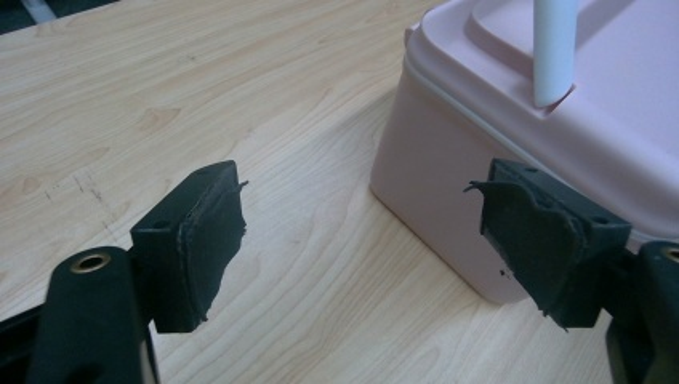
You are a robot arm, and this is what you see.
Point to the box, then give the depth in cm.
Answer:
(513, 151), 16.4 centimetres
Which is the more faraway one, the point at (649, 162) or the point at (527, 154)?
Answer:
the point at (527, 154)
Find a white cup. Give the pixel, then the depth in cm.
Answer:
The camera can't see the white cup from here.
